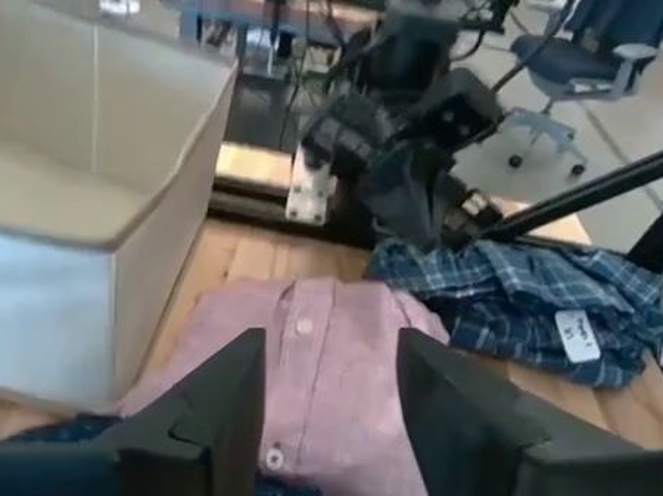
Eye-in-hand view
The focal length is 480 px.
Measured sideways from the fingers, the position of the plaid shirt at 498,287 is 19 cm right.
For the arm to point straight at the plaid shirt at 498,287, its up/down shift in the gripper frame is 12 cm down.
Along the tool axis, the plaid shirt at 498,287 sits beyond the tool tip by 33 cm.
